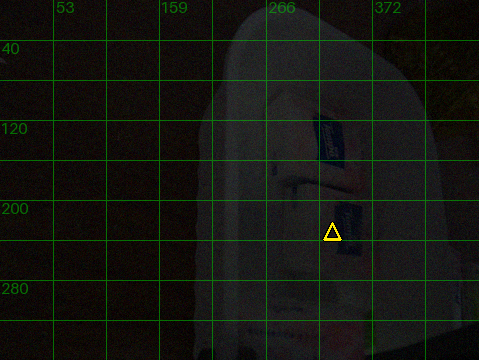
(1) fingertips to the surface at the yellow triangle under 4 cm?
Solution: no
